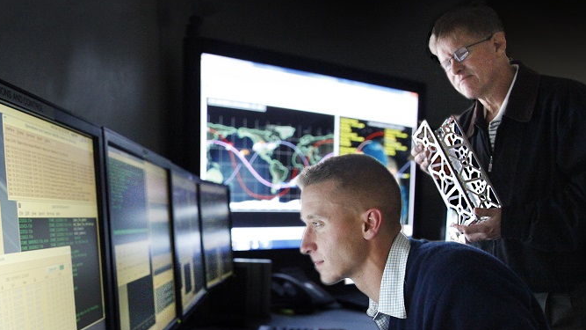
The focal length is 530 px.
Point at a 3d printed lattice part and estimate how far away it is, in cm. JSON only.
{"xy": [456, 171], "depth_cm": 132.7}
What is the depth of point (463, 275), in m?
0.939
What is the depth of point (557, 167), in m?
1.235
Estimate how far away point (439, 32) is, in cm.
131.6
